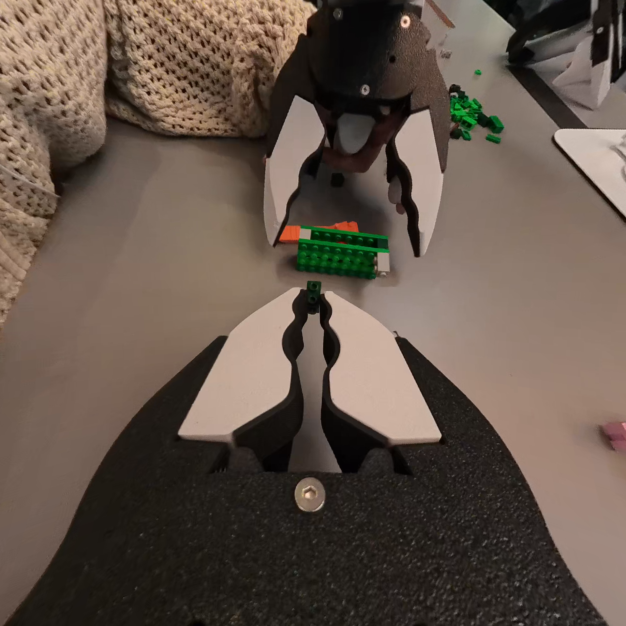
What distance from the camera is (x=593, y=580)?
138 millimetres

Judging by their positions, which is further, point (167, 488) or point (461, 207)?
point (461, 207)

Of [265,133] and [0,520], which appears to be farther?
[265,133]

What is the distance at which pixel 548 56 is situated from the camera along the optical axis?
16.19 inches

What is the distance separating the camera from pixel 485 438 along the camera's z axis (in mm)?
63

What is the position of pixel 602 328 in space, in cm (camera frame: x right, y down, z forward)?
(23.5, 1.3, 21.3)

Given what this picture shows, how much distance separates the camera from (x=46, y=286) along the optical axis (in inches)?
7.22

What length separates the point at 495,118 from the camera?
0.335m

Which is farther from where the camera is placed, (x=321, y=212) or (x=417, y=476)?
(x=321, y=212)

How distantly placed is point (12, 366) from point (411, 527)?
0.748ft

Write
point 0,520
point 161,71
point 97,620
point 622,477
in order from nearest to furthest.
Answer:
point 97,620 < point 0,520 < point 622,477 < point 161,71

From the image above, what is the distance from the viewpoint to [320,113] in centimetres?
19.1

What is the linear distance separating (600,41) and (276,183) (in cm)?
52.0

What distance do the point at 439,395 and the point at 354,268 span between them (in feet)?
0.460

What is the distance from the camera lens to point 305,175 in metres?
0.263

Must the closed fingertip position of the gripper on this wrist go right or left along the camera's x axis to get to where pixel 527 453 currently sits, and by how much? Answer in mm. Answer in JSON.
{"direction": "right", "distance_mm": 134}

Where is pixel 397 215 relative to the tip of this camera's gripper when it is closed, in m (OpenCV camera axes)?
(0.080, -0.083, 0.107)

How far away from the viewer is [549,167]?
0.311 m

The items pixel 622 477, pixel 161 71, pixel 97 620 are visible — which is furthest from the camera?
pixel 161 71

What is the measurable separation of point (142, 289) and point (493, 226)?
31.3cm

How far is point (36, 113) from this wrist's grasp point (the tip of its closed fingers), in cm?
21.7

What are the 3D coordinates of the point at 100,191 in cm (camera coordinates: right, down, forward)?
(-18.4, -10.5, 22.7)

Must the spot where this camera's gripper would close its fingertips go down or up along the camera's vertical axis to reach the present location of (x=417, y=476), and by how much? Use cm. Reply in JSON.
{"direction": "down", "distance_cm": 4.4}

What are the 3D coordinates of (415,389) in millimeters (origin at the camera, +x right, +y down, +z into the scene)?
(29, 22, 75)

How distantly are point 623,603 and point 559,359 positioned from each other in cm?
13.2

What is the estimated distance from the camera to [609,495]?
0.517 feet

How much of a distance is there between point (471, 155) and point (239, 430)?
1.256ft
